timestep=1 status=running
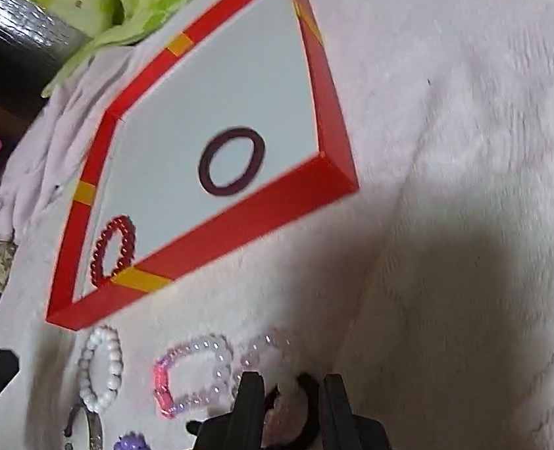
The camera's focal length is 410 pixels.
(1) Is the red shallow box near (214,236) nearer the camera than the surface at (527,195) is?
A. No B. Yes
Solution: A
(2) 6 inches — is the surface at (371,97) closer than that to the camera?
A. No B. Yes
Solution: A
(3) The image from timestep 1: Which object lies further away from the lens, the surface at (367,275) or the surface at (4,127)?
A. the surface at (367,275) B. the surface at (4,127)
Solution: B
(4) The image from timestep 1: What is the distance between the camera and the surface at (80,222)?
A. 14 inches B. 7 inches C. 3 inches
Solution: A
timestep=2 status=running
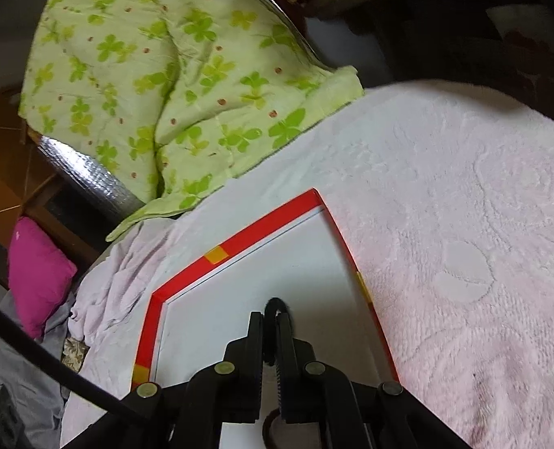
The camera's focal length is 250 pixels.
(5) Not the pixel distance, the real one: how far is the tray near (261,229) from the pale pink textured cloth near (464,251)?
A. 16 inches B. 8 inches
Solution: B
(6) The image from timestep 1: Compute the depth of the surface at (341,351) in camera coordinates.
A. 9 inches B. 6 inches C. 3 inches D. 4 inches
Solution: B
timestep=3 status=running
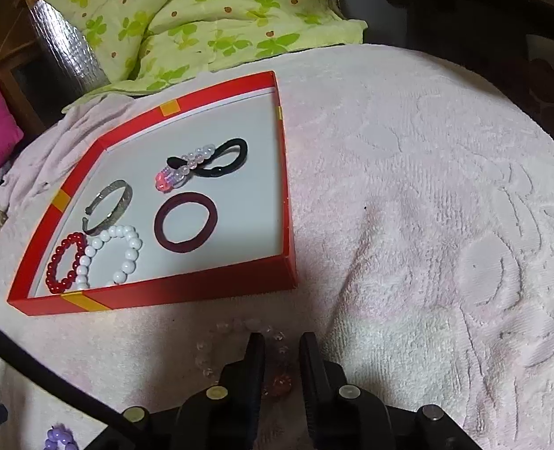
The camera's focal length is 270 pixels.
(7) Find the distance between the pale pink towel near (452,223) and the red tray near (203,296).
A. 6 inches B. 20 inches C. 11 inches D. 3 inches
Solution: A
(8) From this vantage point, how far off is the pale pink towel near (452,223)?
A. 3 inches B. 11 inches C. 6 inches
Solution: C
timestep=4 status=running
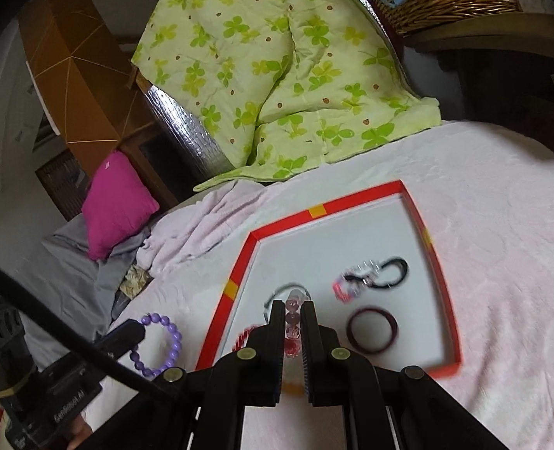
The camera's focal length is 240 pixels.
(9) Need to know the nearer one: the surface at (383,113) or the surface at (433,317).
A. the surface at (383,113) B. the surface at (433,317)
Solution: B
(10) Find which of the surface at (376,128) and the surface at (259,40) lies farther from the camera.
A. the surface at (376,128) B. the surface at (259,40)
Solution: B
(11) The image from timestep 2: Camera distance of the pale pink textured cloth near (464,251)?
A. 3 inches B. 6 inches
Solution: B
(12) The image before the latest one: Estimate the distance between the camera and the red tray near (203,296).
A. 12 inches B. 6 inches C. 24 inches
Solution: B
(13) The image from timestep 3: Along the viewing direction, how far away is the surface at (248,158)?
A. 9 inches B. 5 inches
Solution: A
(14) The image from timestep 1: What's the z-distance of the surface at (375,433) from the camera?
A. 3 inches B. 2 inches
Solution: A
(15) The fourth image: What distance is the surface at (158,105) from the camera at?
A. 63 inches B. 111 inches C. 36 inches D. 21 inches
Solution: C
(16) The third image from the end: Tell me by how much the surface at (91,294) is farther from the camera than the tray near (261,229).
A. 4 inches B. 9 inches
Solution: B
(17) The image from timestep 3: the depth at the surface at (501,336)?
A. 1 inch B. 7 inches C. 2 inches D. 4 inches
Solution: D
